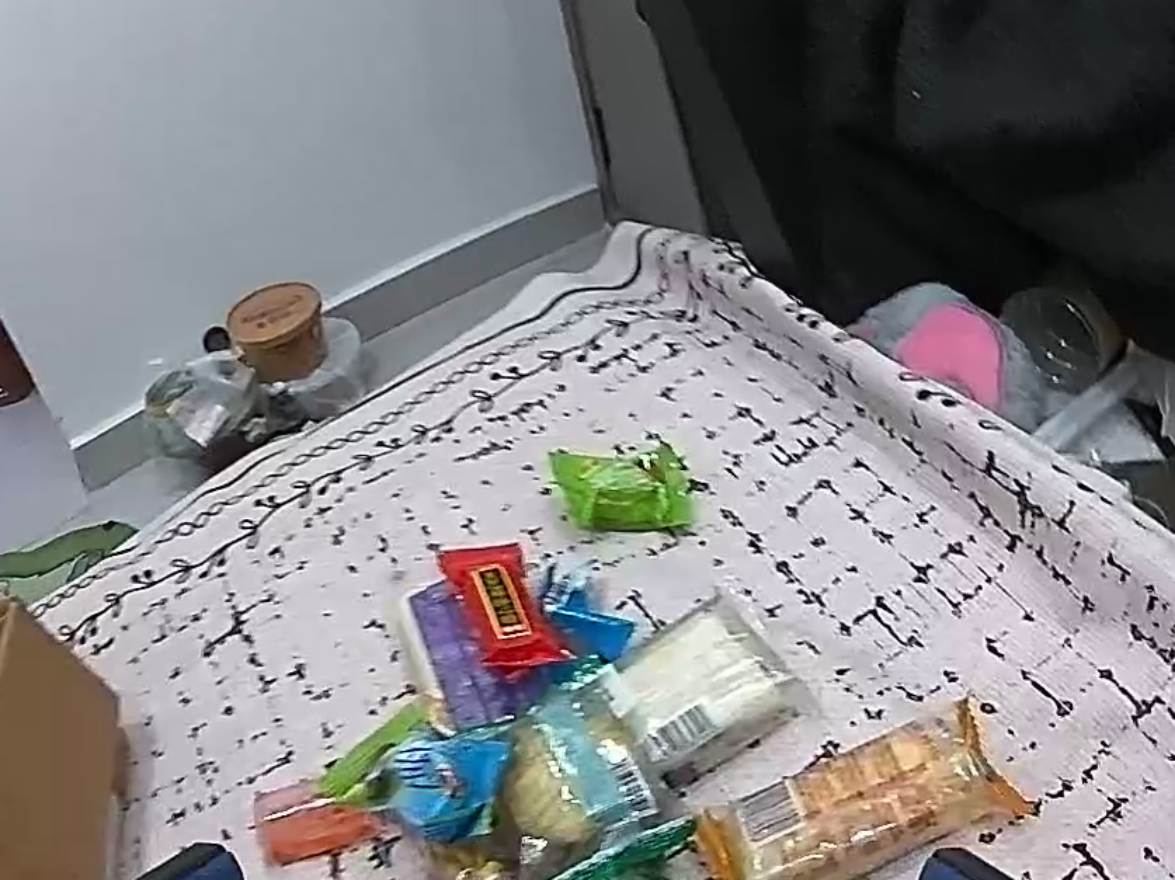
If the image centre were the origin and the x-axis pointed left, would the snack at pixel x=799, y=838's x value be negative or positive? negative
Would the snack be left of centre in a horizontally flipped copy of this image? yes
